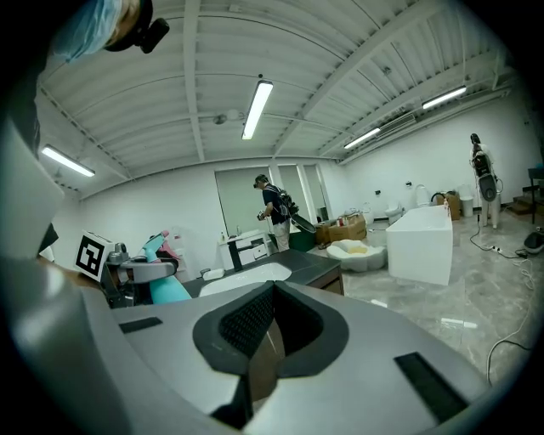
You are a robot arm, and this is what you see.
Question: So how far away from us is the point at [349, 282] in this picture, in m? Return JSON.
Answer: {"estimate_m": 1.41}

Question: So how far away from us is the point at [369, 274] in this picture, in m? Return JSON.
Answer: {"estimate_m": 1.39}

Question: So how far away from us is the point at [362, 172] in this picture, in m? Return JSON.
Answer: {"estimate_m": 4.11}

Question: So how far away from us is the point at [310, 168] in this picture, in m? Return JSON.
Answer: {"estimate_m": 4.32}

Question: So how far away from us is the point at [384, 164] in this picture, in m? Return JSON.
Answer: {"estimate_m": 3.29}

Question: So how far away from us is the point at [297, 255] in this picture, in m? Return JSON.
Answer: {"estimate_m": 0.79}

Question: What's the camera depth reading for the point at [271, 107], in m? Return JSON.
Answer: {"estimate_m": 1.90}

